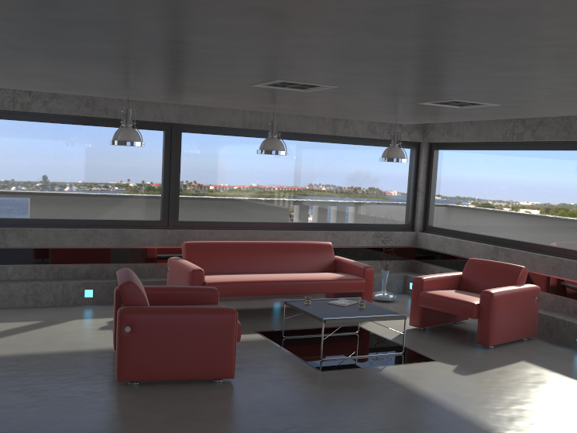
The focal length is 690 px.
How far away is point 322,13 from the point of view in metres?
3.12

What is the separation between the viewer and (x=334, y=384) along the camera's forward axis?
6203 millimetres

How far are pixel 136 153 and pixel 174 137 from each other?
576mm

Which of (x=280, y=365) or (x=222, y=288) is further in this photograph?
(x=222, y=288)

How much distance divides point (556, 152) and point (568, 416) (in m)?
4.40

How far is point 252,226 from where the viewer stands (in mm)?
10321

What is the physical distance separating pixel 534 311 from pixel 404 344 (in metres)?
1.73

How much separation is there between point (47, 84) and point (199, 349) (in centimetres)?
320

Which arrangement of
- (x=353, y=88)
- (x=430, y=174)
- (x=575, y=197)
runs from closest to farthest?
1. (x=353, y=88)
2. (x=575, y=197)
3. (x=430, y=174)

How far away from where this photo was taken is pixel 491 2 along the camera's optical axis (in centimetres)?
278

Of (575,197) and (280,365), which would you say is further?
(575,197)

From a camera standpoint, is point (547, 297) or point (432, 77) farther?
point (547, 297)

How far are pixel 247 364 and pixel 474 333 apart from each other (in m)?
3.31

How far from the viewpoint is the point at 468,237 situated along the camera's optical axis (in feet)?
34.7

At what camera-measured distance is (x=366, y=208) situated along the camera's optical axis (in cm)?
1122

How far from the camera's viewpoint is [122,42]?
4.20 meters

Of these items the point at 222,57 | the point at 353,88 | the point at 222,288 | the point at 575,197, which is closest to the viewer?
the point at 222,57

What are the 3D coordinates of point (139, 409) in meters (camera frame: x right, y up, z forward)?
(-1.16, -1.51, 5.31)

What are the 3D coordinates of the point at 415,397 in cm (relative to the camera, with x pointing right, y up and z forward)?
(111, -158, 597)

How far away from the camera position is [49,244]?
8981 mm

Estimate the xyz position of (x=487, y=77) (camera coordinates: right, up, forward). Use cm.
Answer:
(139, 97, 484)

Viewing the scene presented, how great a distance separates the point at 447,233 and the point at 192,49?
750 cm

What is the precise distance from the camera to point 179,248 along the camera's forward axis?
976 cm
